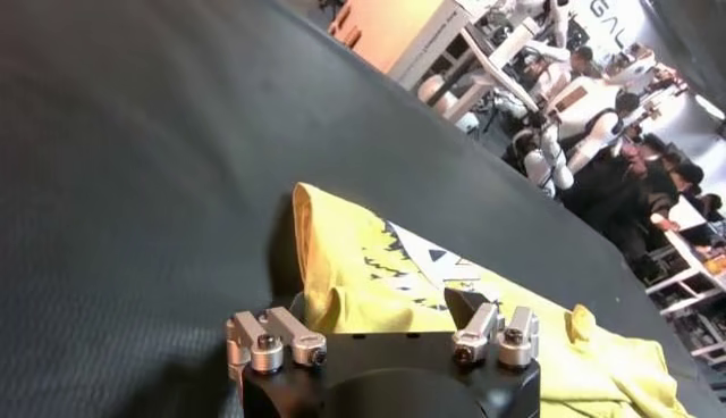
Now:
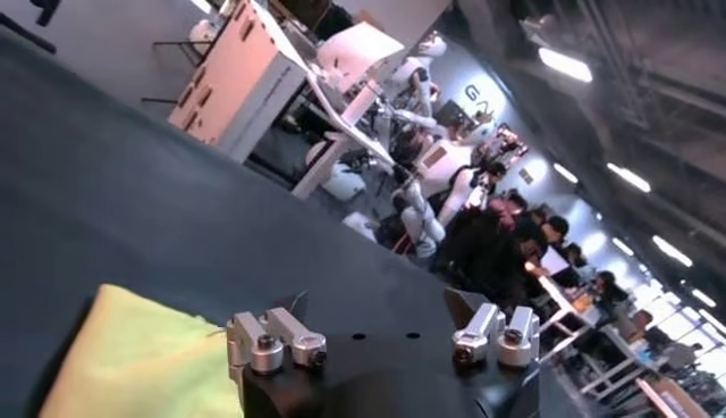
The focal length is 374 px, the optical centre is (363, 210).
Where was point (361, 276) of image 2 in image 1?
[561, 238]
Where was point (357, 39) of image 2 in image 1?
out of view
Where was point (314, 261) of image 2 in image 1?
[533, 225]
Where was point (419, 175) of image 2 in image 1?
[557, 119]
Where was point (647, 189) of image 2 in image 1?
out of view
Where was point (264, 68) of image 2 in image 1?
[432, 13]
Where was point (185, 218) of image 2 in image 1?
[460, 189]
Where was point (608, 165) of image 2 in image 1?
out of view
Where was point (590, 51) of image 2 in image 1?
out of view
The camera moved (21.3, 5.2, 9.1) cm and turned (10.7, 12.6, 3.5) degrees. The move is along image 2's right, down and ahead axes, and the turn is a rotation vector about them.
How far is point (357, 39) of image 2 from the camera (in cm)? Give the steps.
In image 1: out of view, so can't triangulate
Depth ≈ 275.7 cm
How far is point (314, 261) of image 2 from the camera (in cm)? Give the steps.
In image 1: (533, 225)
Lens distortion: small
Without the rotation = (533, 225) rotated by (-10.7, -12.6, -3.5) degrees = (446, 285)
Disparity in x = 446 - 314 = 132 px
Pixels from centre = 446 - 363 = 83 px
Depth = (focal length * move right - pixels from centre * move ahead) / disparity = (374 * 21.3 - 83 * 9.1) / 132 = (7966.2 - 755.3) / 132 = 7210.9 / 132 = 54.6 cm
